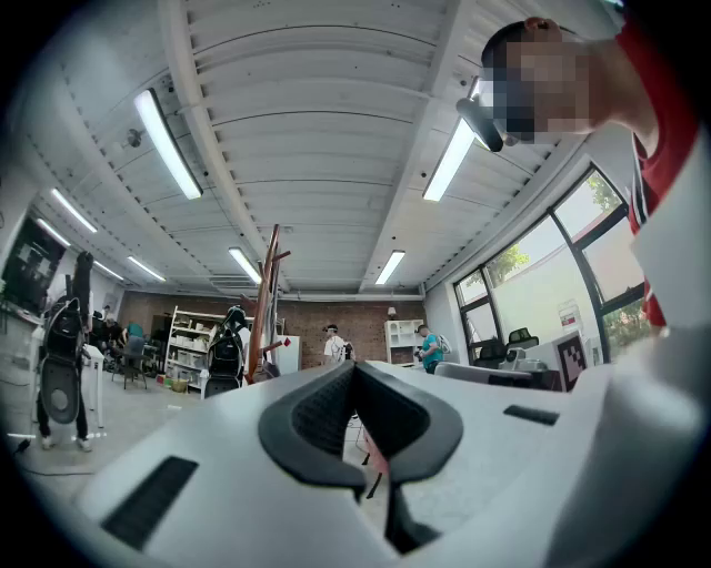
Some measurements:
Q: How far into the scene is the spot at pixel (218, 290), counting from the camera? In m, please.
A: It's roughly 3.968 metres from the lens.
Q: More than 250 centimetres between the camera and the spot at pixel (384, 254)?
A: yes
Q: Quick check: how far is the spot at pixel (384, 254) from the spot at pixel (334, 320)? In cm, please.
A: About 210.6 centimetres apart.
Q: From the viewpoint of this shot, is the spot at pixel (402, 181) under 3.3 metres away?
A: yes
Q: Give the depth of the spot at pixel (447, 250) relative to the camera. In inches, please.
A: Its depth is about 119.9 inches.
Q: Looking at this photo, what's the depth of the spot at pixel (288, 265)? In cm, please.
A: Close to 337.0 centimetres.
